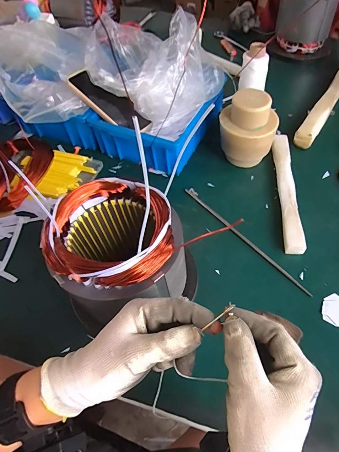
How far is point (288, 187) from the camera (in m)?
0.558
